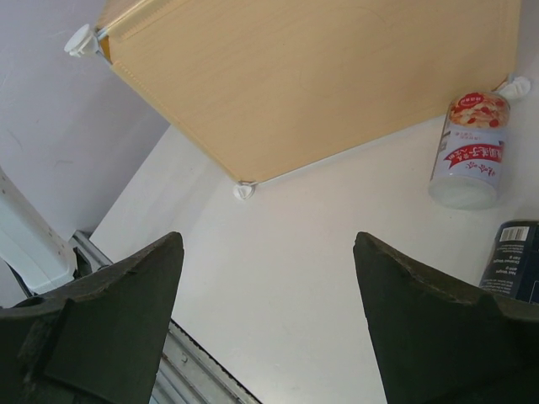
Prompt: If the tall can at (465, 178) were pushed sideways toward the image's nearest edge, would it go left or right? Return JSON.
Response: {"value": "right"}

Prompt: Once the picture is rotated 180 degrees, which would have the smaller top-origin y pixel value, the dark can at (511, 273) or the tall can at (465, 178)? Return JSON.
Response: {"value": "the dark can"}

